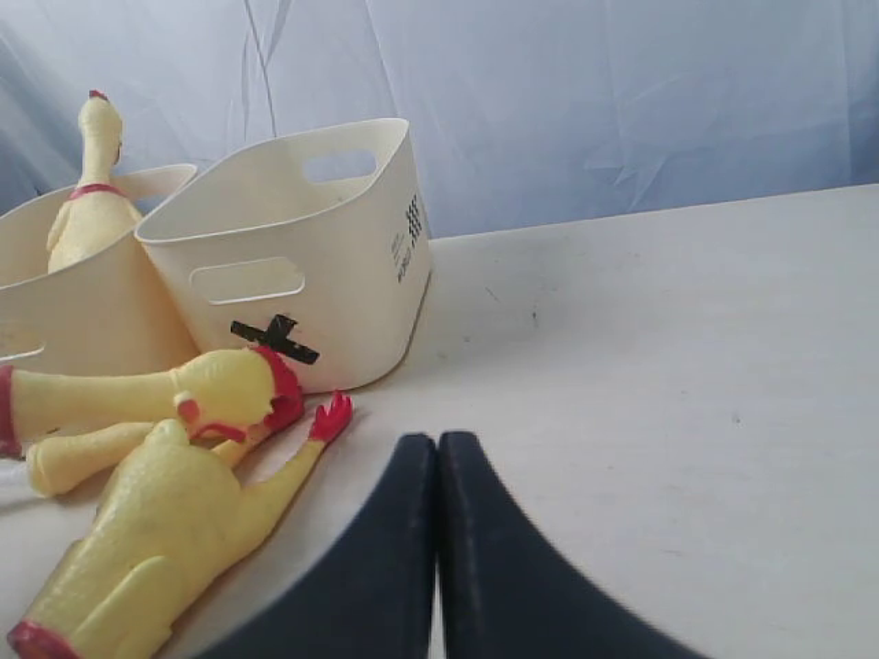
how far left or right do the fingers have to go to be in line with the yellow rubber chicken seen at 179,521 12.5cm to the left to line up with the yellow rubber chicken seen at 179,521.
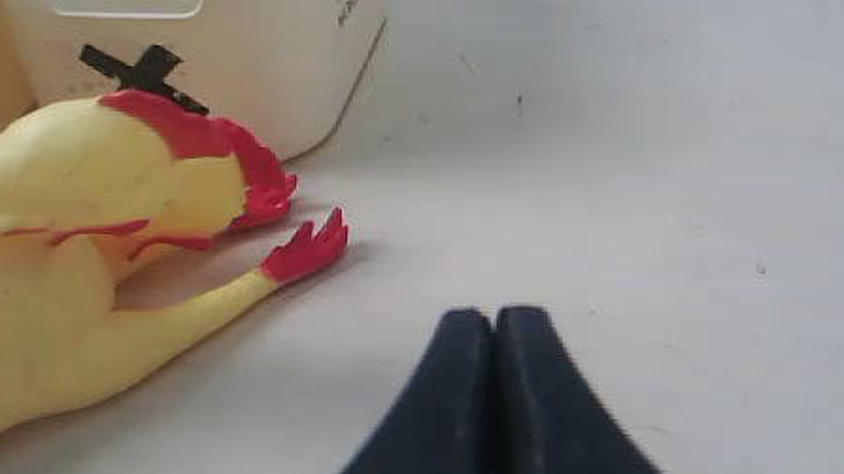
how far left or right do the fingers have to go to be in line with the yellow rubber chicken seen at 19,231 15.0cm to the left to line up with the yellow rubber chicken seen at 19,231.
